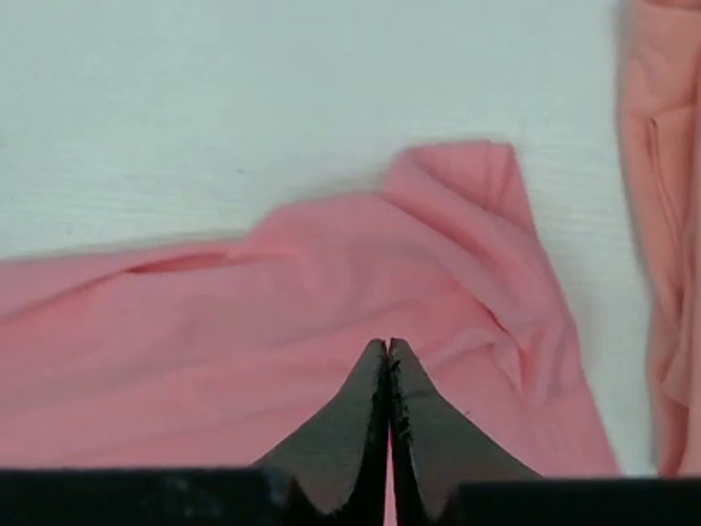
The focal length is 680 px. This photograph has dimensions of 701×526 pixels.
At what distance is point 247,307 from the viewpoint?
306 mm

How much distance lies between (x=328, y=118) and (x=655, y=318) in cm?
16.5

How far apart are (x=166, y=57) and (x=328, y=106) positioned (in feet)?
0.251

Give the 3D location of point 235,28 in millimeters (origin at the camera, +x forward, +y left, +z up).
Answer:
(302, 50, 104)

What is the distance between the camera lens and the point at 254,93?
0.992ft

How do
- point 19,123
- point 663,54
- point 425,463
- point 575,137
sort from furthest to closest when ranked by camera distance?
point 19,123 → point 575,137 → point 663,54 → point 425,463

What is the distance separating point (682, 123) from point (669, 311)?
0.252 ft

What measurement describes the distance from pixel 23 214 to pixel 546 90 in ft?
0.793

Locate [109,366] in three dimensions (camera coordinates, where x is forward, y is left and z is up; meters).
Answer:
(0.317, 0.109, -0.047)

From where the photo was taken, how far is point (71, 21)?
1.023 feet

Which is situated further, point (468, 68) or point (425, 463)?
point (468, 68)

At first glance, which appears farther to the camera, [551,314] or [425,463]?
[551,314]

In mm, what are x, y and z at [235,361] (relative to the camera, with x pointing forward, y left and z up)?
(310, 51, -44)

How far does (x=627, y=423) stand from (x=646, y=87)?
0.469 feet

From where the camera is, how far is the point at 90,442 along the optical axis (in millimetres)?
322

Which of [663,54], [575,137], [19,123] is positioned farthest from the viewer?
[19,123]

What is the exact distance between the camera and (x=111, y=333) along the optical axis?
0.316m

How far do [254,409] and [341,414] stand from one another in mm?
217

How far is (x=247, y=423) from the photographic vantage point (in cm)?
31.1

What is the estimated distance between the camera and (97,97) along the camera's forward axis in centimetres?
31.2

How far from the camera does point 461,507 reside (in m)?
0.037

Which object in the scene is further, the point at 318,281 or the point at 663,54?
the point at 318,281

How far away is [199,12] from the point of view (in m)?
0.304
